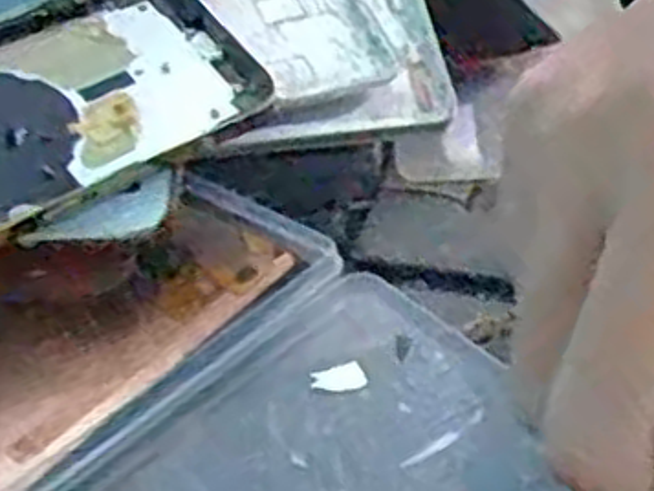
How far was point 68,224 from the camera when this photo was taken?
0.352 metres

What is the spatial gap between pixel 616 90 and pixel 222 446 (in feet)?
0.586

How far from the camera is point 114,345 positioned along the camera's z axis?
1.149 feet

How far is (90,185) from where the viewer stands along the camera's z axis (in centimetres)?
35.9

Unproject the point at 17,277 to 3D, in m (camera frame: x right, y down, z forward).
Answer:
(-0.082, 0.008, 0.350)

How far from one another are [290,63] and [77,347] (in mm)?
138

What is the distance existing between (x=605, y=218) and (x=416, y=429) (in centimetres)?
16.5

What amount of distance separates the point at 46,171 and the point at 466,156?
140 millimetres

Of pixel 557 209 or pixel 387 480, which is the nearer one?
pixel 557 209

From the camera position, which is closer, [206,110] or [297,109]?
[206,110]

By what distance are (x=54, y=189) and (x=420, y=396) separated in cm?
11.8

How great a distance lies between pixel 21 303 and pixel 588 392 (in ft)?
0.657

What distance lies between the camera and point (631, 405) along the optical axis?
0.613 ft

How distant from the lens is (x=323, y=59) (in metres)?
0.438

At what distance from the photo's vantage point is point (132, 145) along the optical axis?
37.0 cm

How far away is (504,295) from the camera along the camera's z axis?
38.5 centimetres

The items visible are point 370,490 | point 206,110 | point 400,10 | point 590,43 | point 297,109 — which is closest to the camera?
point 590,43

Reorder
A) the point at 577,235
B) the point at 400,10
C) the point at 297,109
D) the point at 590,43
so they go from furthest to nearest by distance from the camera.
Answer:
the point at 400,10, the point at 297,109, the point at 590,43, the point at 577,235

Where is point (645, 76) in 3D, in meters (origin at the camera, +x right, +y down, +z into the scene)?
(0.053, -0.028, 0.195)

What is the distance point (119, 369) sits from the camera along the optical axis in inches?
13.63

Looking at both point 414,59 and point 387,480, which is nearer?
point 387,480

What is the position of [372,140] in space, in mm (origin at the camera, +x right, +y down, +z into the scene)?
(16, -36, 416)

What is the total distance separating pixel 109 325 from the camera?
13.89 inches
